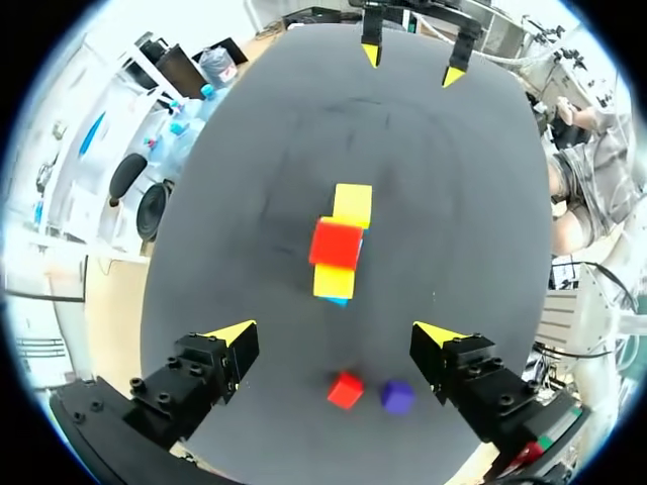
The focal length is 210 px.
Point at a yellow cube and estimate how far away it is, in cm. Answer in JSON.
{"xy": [334, 282], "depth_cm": 16.2}
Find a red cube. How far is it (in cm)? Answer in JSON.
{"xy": [336, 241], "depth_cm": 13.7}
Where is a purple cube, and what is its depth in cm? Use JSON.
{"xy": [398, 393], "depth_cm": 19.3}
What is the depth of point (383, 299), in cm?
24.0
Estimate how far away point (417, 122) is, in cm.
27.3
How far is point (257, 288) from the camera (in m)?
0.259
